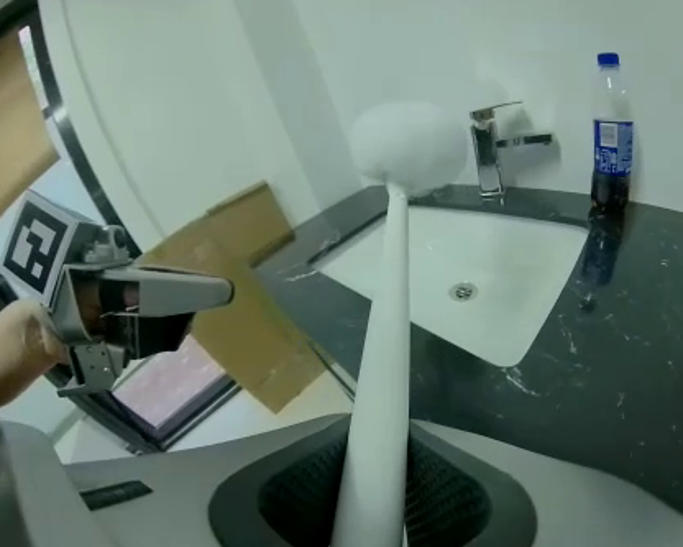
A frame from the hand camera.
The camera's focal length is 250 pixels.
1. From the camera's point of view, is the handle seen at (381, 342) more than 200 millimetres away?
no
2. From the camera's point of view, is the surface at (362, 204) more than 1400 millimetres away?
no
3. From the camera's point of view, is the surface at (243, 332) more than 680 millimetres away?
yes
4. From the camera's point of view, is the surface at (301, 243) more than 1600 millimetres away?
no
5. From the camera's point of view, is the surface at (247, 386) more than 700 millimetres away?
yes
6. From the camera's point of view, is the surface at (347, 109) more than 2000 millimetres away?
no
